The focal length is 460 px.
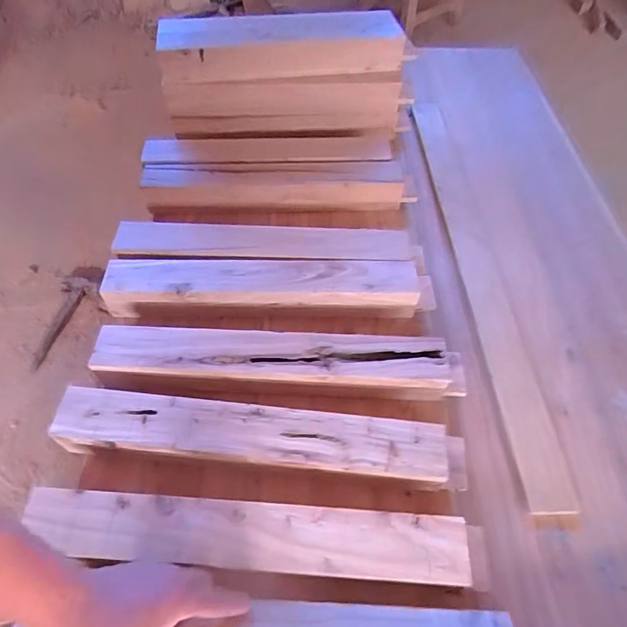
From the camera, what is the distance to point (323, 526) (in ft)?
1.471

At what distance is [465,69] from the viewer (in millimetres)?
1105

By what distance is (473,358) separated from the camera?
63.3 cm

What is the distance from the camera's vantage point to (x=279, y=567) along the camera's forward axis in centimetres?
43.1

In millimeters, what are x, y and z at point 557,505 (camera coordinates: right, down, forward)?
(276, 218, 522)

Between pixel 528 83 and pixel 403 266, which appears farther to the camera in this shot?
pixel 528 83

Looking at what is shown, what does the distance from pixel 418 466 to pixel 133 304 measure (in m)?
0.430

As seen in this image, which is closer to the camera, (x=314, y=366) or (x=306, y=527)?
(x=306, y=527)

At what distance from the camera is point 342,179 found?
2.571 ft

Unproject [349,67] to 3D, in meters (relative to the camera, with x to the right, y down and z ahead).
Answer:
(0.068, -0.463, 0.861)

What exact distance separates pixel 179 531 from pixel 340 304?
34.5 centimetres

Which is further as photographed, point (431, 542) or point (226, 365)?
point (226, 365)

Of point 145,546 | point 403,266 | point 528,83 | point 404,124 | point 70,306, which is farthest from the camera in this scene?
point 70,306

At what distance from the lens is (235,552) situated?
434 mm

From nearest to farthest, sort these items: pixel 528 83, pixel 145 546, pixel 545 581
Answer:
pixel 145 546 < pixel 545 581 < pixel 528 83

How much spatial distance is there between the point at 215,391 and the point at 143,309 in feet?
0.552

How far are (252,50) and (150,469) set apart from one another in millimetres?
718

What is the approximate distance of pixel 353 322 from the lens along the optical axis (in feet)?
2.209

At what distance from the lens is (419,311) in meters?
0.668

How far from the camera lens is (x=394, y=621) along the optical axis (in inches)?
15.97

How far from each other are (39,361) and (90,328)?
0.165 meters

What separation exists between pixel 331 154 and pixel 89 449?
61.0 centimetres

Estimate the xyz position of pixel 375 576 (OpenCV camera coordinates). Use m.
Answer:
(0.057, 0.245, 0.426)
